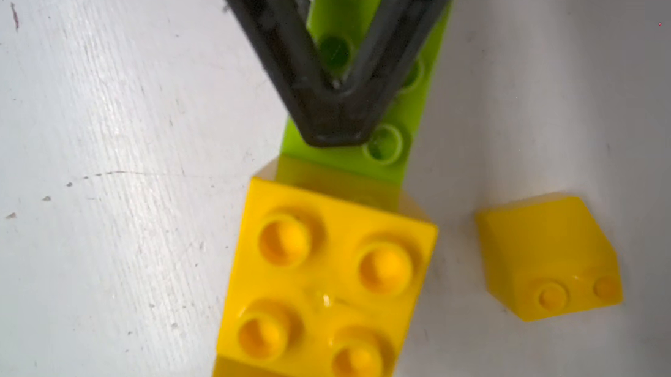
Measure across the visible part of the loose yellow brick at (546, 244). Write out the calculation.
True size ≈ 4.0 cm
Opposite edges: (537, 198), (560, 314)
Apparent size = √((560 − 537)² + (314 − 198)²) = 118 px
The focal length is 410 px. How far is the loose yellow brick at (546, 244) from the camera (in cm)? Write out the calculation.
Depth = focal length × true size ÷ apparent size = 410 × 4.0 ÷ 118 = 13.9 cm
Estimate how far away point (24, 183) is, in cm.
17.9
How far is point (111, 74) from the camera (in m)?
0.17
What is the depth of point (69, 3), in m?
0.17
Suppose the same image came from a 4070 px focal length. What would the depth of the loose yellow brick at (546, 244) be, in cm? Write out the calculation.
Depth = focal length × true size ÷ apparent size = 4070 × 4.0 ÷ 118 = 138.0 cm
